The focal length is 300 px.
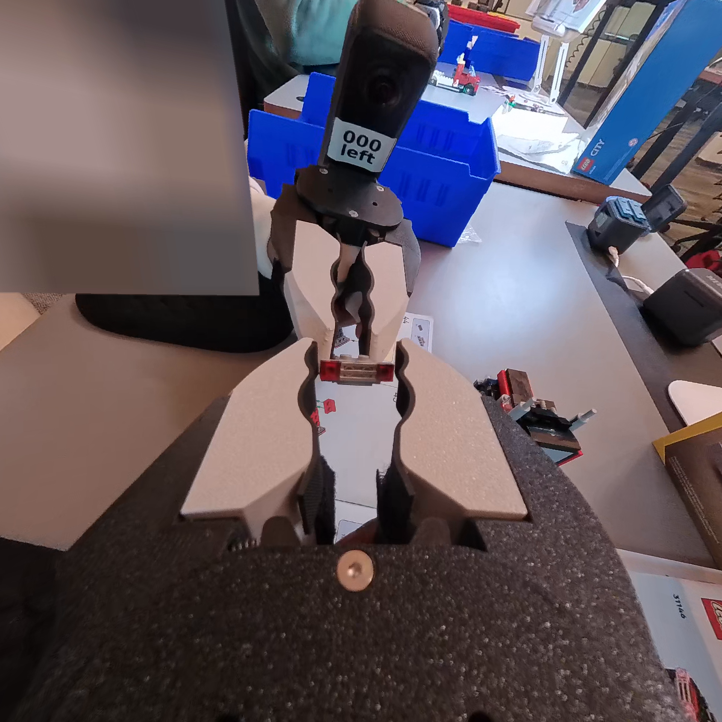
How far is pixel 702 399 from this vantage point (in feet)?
1.012

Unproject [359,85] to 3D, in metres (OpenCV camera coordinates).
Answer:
(-0.001, -0.144, 0.158)

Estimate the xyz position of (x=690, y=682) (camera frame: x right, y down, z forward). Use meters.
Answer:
(0.186, 0.182, 0.171)

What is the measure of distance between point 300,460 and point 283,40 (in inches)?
38.46

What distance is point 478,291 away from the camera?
369mm

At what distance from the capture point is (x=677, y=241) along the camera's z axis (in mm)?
2203

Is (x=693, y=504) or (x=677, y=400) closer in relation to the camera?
(x=693, y=504)

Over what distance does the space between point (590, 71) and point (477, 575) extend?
7.250 m

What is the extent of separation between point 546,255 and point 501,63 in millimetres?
1251

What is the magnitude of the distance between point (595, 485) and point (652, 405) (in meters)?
0.131

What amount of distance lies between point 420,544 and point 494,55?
66.24 inches

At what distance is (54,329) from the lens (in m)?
0.248

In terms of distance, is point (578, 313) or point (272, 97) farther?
point (272, 97)

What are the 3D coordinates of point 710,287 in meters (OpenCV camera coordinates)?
(0.389, -0.082, 0.337)

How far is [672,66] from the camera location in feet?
1.480

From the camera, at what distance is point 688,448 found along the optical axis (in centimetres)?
24.3

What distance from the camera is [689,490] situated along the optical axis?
0.237 m

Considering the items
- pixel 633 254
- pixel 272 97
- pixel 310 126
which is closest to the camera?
pixel 310 126

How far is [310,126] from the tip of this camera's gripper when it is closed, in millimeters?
311

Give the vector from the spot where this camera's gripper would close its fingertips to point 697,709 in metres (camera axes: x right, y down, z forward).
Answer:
(0.185, 0.198, 0.020)

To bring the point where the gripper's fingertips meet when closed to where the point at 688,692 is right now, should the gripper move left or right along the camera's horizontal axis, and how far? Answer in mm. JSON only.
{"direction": "right", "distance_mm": 185}

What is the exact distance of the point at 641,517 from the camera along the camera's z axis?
22.8 centimetres

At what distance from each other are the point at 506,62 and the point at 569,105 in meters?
4.774

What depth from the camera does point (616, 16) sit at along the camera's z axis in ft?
13.420

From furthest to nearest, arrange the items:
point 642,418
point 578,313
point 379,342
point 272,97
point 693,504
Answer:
point 272,97, point 578,313, point 642,418, point 693,504, point 379,342

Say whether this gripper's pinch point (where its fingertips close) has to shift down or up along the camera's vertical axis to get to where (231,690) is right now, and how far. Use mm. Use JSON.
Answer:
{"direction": "down", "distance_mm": 50}

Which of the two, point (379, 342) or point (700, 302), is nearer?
point (379, 342)
